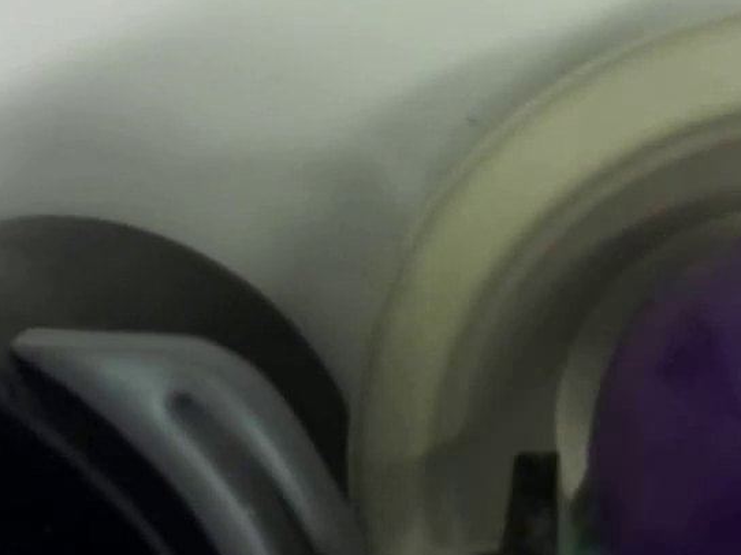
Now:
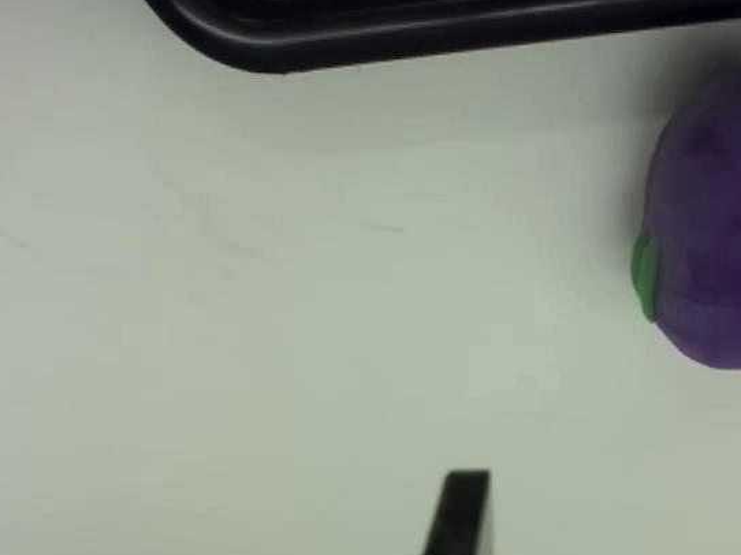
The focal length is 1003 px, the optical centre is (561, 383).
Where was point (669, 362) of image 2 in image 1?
out of view
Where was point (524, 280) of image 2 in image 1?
out of view
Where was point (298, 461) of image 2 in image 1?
out of view
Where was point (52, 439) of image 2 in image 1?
out of view
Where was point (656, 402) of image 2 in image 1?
out of view
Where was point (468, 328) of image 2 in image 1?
out of view
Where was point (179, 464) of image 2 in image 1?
out of view
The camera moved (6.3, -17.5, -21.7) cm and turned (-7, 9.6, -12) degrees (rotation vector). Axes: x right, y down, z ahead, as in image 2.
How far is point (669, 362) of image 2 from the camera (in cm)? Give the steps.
In image 1: out of view, so can't triangulate
Estimated depth ~ 35.1 cm
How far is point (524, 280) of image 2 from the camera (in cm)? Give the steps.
In image 1: out of view, so can't triangulate
Estimated depth ~ 33.5 cm
